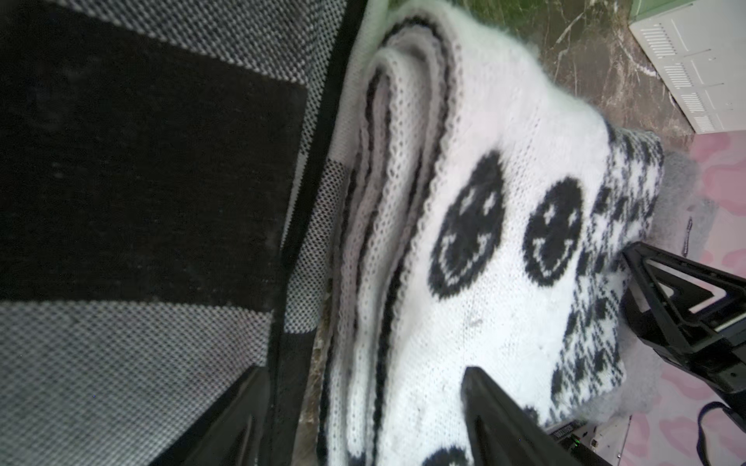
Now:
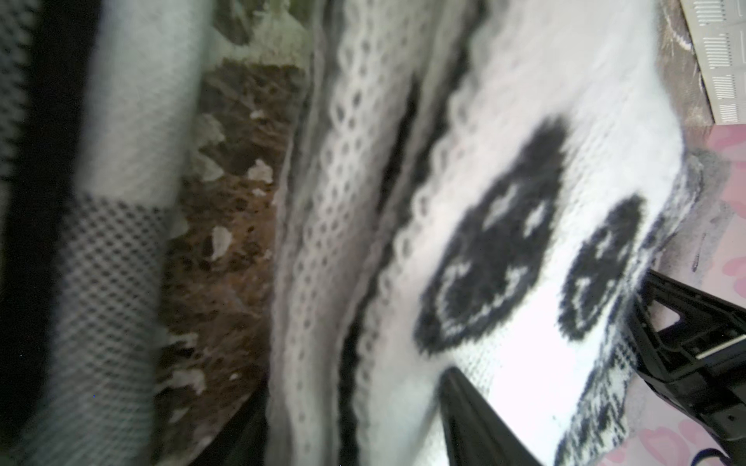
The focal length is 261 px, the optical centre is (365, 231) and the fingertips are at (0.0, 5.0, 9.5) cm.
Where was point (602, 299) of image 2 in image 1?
[563, 254]
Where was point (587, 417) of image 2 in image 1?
[581, 357]
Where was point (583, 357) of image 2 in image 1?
[557, 300]
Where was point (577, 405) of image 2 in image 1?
[562, 341]
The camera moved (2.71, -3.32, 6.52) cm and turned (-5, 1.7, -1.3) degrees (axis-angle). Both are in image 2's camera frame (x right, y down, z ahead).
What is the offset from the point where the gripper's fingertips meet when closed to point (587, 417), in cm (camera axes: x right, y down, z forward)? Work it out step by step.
Same point in image 1: (581, 357)
Lens distortion: small
With the camera's turn undone = (581, 357) rotated by (5, -1.7, 1.3) degrees = (558, 332)
Parallax in y = 332 - 417 = -85 px
Pixels from centre = 332 - 231 = 101 px
Depth = (focal length * move down - pixels from centre * move ahead) / parallax = (261 * (-3.32) - 101 * 6.52) / (-85) = (-866.52 - 658.52) / (-85) = -1525.04 / (-85) = 17.9 cm
Right of the camera: about 15.3 cm
Down from the camera: about 11.9 cm
From the fingertips = (right, down, depth) - fingertips = (15.3, 11.9, 17.9) - (0.0, 5.0, 9.5) = (15.3, 6.9, 8.4) cm
Between the fingers? no
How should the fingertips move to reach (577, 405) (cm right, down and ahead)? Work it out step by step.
Same point in image 1: (562, 341)
Lens distortion: small
With the camera's turn undone = (562, 341) rotated by (5, -1.7, 1.3) degrees = (542, 317)
Parallax in y = 317 - 405 = -88 px
Pixels from centre = 317 - 231 = 86 px
Depth = (focal length * move down - pixels from centre * move ahead) / parallax = (261 * (-3.32) - 86 * 6.52) / (-88) = (-866.52 - 560.72) / (-88) = -1427.24 / (-88) = 16.2 cm
Right of the camera: about 13.2 cm
Down from the camera: about 10.1 cm
From the fingertips = (right, down, depth) - fingertips = (13.2, 10.1, 16.2) - (0.0, 5.0, 9.5) = (13.2, 5.1, 6.7) cm
Between the fingers? no
